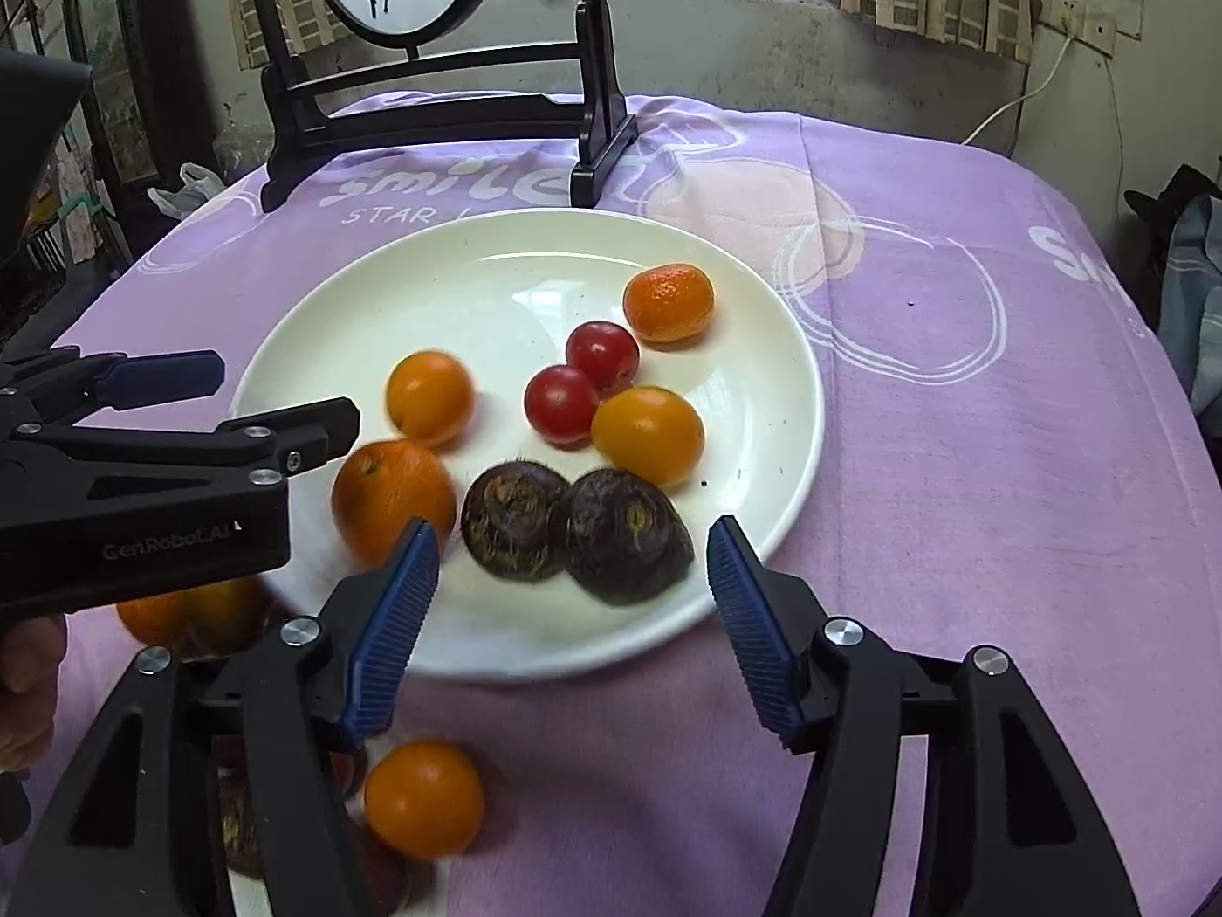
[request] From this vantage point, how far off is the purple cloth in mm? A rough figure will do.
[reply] 170
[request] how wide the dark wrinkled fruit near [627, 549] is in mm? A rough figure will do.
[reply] 39
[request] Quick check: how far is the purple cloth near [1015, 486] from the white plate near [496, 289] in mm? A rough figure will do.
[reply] 278
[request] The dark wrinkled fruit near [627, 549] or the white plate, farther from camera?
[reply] white plate
